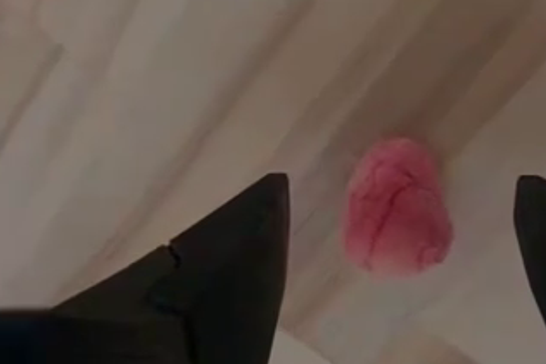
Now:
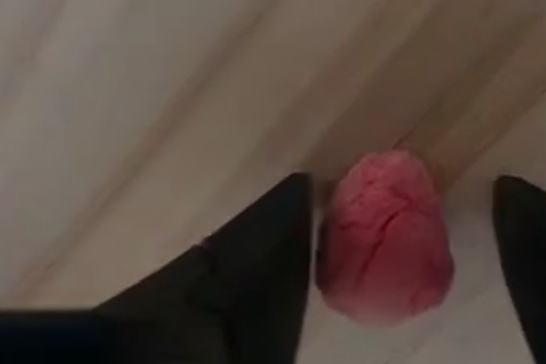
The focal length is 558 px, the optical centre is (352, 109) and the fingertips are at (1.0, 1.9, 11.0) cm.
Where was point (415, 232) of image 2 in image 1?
[419, 203]
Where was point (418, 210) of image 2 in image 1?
[420, 186]
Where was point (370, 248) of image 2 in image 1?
[381, 216]
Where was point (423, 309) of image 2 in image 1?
[428, 266]
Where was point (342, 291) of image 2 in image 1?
[361, 252]
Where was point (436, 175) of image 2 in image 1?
[438, 154]
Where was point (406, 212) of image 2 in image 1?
[410, 187]
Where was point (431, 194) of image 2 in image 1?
[431, 172]
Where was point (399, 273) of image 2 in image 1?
[406, 237]
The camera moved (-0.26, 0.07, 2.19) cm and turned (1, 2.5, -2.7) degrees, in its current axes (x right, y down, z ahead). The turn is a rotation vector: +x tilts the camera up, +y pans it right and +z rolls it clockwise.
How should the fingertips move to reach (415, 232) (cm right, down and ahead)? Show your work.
Match in image 1: (419, 203)
Lens distortion: small
Corrected for the turn = (419, 203) rotated by (-1, -2.5, 2.7) degrees = (390, 215)
Shift in x = 390 - 415 = -25 px
Pixels from centre = 390 - 352 = 38 px
Depth = (focal length × move right - pixels from centre × move ahead) / shift = (558 × (-0.26) - 38 × 2.19) / (-25) = (-145.08 - 83.22) / (-25) = -228.3 / (-25) = 9.1 cm
Right of the camera = (x - centre x) × depth / focal length = (415 - 352) × 9.1 / 558 = 1.0 cm
Down from the camera = (y - centre y) × depth / focal length = (232 - 109) × 9.1 / 558 = 2.0 cm
Offset = (right, down, depth) - fingertips = (1.0, 2.0, 9.1) - (1.0, 1.9, 11.0) = (0.0, 0.1, -1.9) cm
Would closing now pinch that exact spot? yes
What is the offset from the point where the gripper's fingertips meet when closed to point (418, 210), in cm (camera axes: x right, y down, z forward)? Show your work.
Match in image 1: (420, 186)
Lens distortion: small
Corrected for the turn = (420, 186) rotated by (-1, -2.5, 2.7) degrees = (392, 198)
Shift in x = 392 - 418 = -26 px
Pixels from centre = 392 - 352 = 40 px
Depth = (focal length × move right - pixels from centre × move ahead) / shift = (558 × (-0.26) - 40 × 2.19) / (-26) = (-145.08 - 87.6) / (-26) = -232.68 / (-26) = 8.9 cm
Right of the camera = (x - centre x) × depth / focal length = (418 - 352) × 8.9 / 558 = 1.1 cm
Down from the camera = (y - centre y) × depth / focal length = (210 - 109) × 8.9 / 558 = 1.6 cm
Offset = (right, down, depth) - fingertips = (1.1, 1.6, 8.9) - (1.0, 1.9, 11.0) = (0.1, -0.3, -2.1) cm
Would closing now pinch that exact spot? yes
